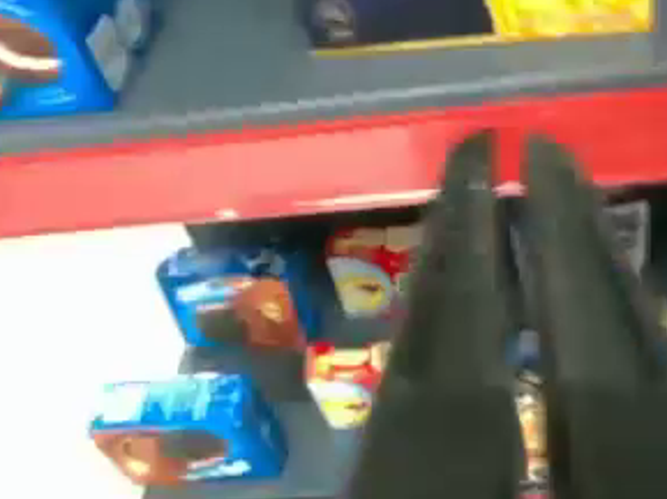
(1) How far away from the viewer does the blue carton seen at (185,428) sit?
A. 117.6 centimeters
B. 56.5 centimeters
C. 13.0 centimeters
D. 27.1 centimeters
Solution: B
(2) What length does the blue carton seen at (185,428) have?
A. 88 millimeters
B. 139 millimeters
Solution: B
